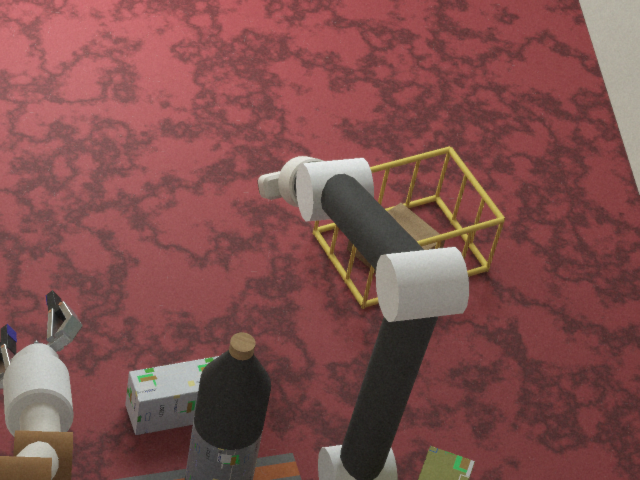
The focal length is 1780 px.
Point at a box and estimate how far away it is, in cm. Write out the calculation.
Location: (164, 395)
Edge pixels: (169, 365), (180, 426)
Size in pixels = √((180 - 169)² + (426 - 365)²) = 62 px
Real size ≈ 8.7 cm
Depth = focal length × real size / size in pixels = 1780 × 8.7 / 62 = 249.8 cm
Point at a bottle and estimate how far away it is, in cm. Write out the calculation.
Location: (229, 415)
Edge pixels: (196, 403), (265, 414)
Size in pixels = √((265 - 196)² + (414 - 403)²) = 70 px
Real size ≈ 8.6 cm
Depth = focal length × real size / size in pixels = 1780 × 8.6 / 70 = 218.7 cm
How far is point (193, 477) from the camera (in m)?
2.279
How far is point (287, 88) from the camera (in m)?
2.920
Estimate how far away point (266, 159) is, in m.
2.798
